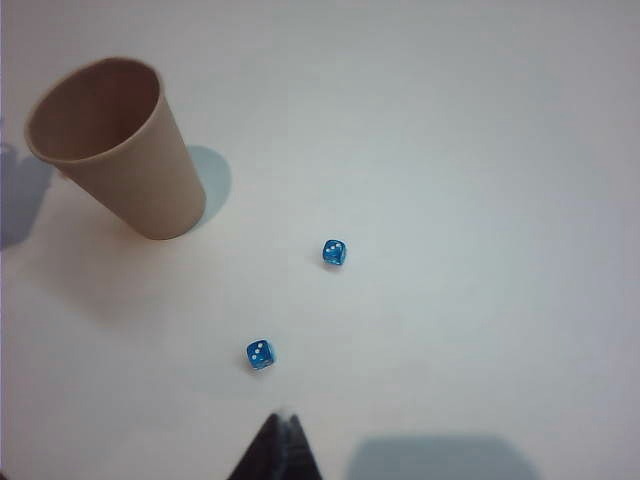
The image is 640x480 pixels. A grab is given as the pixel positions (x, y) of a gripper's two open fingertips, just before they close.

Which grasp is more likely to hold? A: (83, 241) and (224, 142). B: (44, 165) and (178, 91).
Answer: B

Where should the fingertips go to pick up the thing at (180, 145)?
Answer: [[52, 187], [188, 103]]

